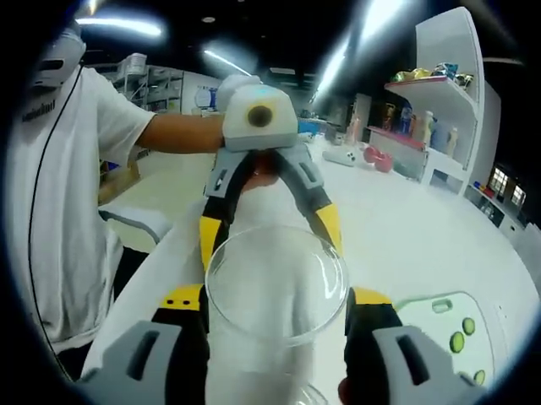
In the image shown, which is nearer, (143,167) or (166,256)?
(166,256)

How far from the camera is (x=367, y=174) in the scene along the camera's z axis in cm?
54.8

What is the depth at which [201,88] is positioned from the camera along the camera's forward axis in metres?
5.035

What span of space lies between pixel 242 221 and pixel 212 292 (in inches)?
6.04

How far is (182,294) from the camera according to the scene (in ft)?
0.268

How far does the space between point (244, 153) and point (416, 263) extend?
0.283 metres

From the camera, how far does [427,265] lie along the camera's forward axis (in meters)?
0.196

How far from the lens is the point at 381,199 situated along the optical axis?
38.2 centimetres

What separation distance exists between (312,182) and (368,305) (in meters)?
0.121

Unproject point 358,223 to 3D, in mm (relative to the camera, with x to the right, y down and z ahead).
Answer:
(135, 34, 284)

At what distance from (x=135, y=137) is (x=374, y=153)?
0.697 m

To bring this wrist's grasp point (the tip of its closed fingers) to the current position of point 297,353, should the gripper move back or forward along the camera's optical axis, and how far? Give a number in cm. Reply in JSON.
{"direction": "back", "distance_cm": 2.1}

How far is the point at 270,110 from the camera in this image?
0.146 metres

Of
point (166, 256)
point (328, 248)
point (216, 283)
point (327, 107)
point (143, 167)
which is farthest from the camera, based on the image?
point (327, 107)

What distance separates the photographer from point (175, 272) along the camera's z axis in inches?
6.32

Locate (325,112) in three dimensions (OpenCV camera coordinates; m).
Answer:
(1.720, -3.470, 6.030)

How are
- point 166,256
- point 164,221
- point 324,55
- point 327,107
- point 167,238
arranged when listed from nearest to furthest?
point 166,256
point 167,238
point 164,221
point 324,55
point 327,107

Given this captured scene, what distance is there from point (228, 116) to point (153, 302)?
19.9 centimetres

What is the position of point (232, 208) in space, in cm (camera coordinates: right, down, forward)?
(-4.6, 0.5, 16.8)

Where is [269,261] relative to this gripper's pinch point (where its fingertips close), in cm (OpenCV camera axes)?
(-2.0, -0.7, 1.6)

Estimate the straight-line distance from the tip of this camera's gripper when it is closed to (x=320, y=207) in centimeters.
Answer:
6.5

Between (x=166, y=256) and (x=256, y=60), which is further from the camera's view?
(x=256, y=60)

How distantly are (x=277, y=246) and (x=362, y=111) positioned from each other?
24.803 ft

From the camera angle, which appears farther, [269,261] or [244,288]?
[269,261]

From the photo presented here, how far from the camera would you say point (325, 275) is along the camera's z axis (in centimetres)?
12.5

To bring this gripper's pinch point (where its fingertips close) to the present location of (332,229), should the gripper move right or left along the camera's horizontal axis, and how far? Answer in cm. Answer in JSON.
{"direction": "right", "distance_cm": 3.4}

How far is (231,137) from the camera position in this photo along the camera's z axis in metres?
0.165
